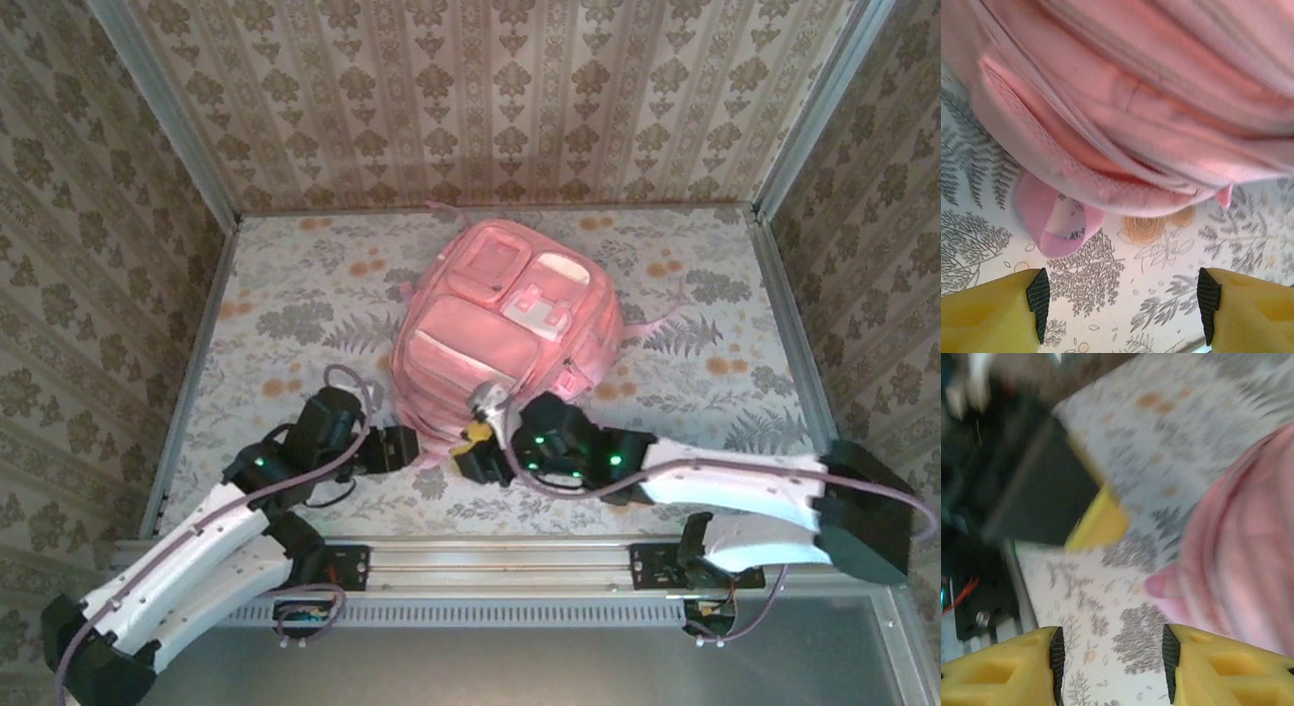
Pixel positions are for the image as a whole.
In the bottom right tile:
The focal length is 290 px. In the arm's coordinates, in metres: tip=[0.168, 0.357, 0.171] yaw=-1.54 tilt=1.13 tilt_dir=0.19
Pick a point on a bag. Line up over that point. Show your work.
Bag: pixel (1270, 545)
Spot straight below the gripper: (1181, 700)
Error right in the image: about 0.076 m
Error up in the image: about 0.069 m
Image right, in the arm's axes = (cos(yaw), sin(yaw)) = (cos(-1.54), sin(-1.54)) = (0.031, -1.000)
Image up, in the arm's axes = (-sin(yaw), cos(yaw)) = (1.000, 0.031)
Move = error right * image right + error up * image up = 0.076 * (0.031, -1.000) + 0.069 * (1.000, 0.031) = (0.071, -0.074) m
Goal = tip + move = (0.168, 0.357) + (0.071, -0.074) = (0.239, 0.283) m
Length of the move = sqrt(0.071^2 + (-0.074)^2) = 0.103 m
Lined up to begin with (within 0.02 m)? 0.103 >= 0.02, so no
